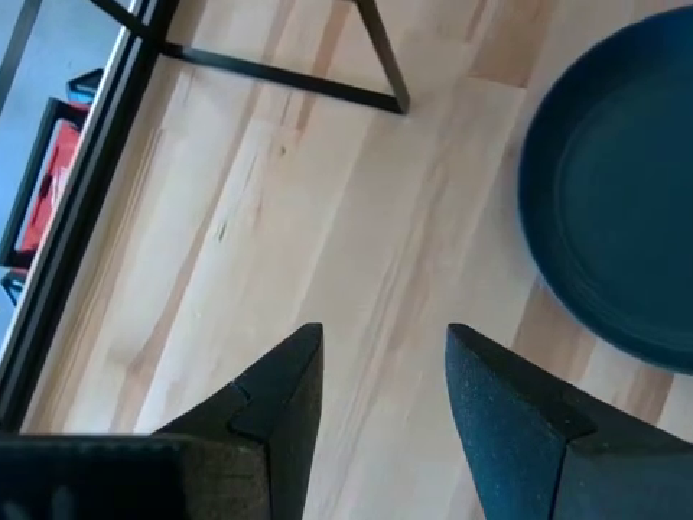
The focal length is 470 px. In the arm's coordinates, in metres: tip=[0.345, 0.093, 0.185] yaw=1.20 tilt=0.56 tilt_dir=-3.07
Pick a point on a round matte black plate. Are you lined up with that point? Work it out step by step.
Round matte black plate: at (692, 188)
Spot straight below the gripper: (445, 337)
Error right in the image ≈ 0.143 m
Error up in the image ≈ 0.083 m
Image right, in the arm's axes = (cos(yaw), sin(yaw)) = (cos(1.20), sin(1.20)) = (0.362, 0.932)
Image up, in the arm's axes = (-sin(yaw), cos(yaw)) = (-0.932, 0.362)
Move = error right × image right + error up × image up = 0.143 × (0.362, 0.932) + 0.083 × (-0.932, 0.362) = (-0.026, 0.163) m
New position = tip + move = (0.345, 0.093) + (-0.026, 0.163) = (0.319, 0.256) m
Length of the move = √((-0.026)² + 0.163²) = 0.165 m
Lined up (within 0.02 m)? 0.165 ≥ 0.02, so no
